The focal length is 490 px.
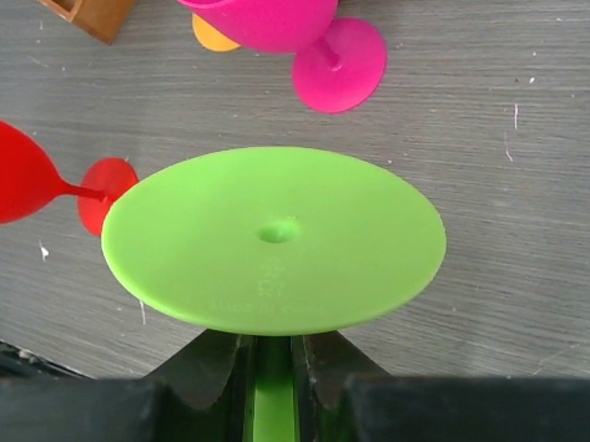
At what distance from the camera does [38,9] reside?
52.6 cm

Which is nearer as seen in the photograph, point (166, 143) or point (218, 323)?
point (218, 323)

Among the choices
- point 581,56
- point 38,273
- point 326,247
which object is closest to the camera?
point 326,247

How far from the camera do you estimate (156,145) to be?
436 mm

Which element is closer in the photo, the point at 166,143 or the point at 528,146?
the point at 528,146

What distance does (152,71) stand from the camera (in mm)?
449

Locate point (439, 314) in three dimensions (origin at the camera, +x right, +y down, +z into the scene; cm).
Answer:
(9.5, 6.2, 32.3)

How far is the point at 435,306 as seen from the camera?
1.067 feet

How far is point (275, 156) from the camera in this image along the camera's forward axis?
134 millimetres

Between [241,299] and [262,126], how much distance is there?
0.320 metres

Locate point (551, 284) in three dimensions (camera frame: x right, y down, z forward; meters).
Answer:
(0.157, 0.039, 0.301)

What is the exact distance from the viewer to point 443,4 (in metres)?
0.352

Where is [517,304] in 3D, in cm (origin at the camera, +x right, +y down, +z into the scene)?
(13.9, 5.2, 30.7)

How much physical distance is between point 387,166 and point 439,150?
3.7 centimetres

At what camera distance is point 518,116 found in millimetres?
322

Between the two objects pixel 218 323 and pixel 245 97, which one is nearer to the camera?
pixel 218 323

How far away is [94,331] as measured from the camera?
43.6cm

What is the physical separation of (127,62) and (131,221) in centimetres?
40.5

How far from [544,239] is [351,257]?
0.250m

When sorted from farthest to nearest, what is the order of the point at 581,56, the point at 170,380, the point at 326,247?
the point at 581,56
the point at 326,247
the point at 170,380

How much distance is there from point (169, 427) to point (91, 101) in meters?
0.490

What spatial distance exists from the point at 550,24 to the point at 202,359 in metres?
0.333

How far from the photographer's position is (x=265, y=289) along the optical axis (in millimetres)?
92
